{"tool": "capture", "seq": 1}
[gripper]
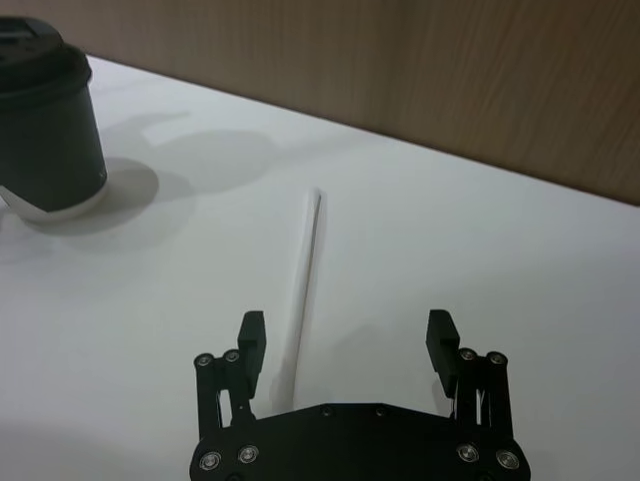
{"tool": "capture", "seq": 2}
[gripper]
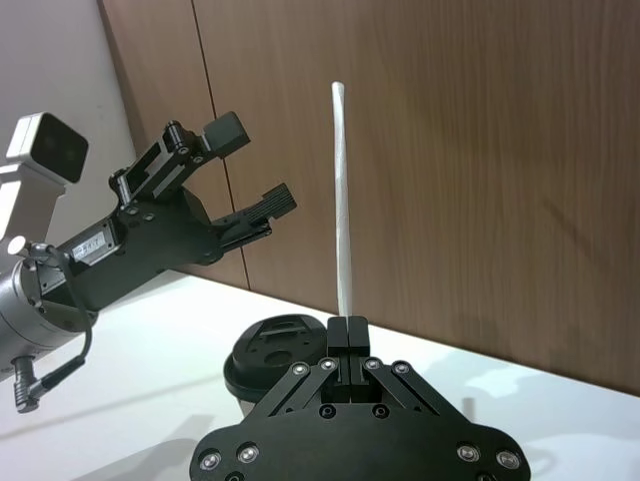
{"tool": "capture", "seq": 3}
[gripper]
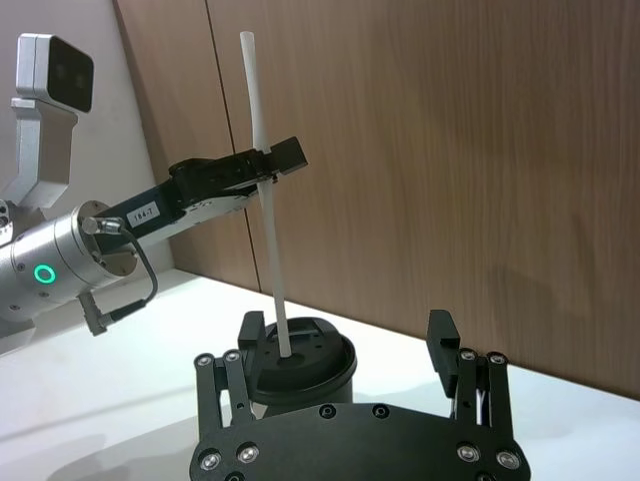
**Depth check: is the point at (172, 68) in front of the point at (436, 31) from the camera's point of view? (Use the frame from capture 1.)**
no

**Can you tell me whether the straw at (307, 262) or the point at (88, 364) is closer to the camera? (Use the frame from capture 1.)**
the point at (88, 364)

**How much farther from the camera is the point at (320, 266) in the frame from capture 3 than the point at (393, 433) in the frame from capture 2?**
43.1 centimetres

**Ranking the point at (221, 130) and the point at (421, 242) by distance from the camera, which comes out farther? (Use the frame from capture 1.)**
the point at (221, 130)

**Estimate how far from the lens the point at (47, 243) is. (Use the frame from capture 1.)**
around 25.1 centimetres

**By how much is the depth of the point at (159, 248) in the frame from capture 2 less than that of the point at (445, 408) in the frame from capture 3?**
9.7 centimetres

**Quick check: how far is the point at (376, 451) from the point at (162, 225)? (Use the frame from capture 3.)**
around 19.8 centimetres

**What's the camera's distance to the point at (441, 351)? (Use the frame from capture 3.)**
around 15.2 centimetres

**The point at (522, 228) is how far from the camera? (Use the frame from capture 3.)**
around 33.3 centimetres

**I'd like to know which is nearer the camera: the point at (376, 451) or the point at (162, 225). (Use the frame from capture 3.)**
the point at (376, 451)

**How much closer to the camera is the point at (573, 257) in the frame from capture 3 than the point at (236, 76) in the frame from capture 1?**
8.4 centimetres

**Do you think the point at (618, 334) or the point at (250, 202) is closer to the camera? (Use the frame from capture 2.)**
the point at (618, 334)

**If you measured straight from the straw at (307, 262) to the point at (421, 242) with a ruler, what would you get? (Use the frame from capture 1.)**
around 8.3 centimetres

